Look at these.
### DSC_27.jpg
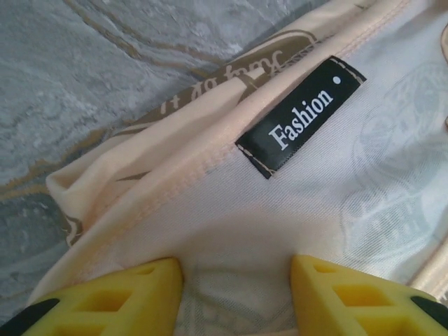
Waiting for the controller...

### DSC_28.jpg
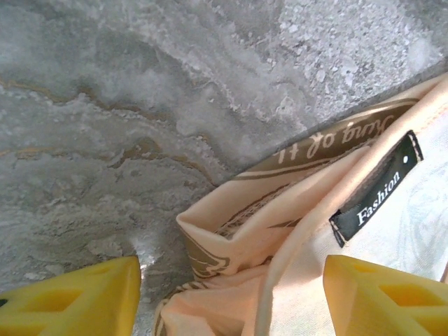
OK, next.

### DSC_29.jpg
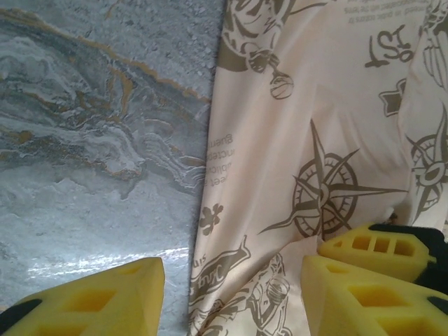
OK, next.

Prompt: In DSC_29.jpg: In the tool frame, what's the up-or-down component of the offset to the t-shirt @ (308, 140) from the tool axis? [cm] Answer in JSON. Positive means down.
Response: {"down_cm": -0.4}

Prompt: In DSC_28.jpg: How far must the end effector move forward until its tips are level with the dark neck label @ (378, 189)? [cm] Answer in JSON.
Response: {"result_cm": 1.9}

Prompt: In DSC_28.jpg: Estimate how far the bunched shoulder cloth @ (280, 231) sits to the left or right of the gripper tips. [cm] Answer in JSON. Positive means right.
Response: {"right_cm": 1.6}

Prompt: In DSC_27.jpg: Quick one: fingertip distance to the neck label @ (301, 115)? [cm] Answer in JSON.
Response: {"result_cm": 5.7}

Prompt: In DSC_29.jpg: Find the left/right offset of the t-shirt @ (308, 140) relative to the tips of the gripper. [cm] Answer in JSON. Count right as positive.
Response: {"right_cm": 5.6}

